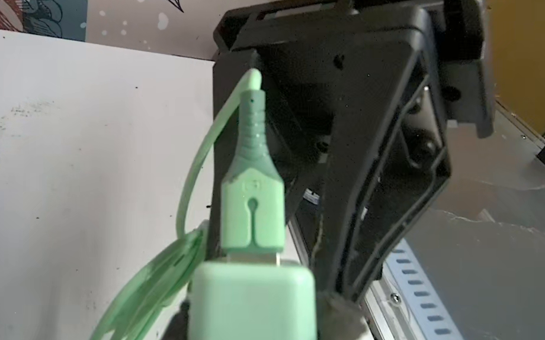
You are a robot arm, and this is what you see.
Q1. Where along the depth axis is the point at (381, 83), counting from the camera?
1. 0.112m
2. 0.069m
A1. 1

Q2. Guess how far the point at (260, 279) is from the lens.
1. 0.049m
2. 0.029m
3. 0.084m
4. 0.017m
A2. 3

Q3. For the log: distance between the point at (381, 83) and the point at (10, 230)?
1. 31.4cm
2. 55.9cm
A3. 1

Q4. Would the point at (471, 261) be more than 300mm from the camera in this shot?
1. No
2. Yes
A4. 2

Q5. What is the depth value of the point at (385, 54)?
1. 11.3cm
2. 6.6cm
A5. 1

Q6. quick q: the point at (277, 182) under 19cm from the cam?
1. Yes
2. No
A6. 1

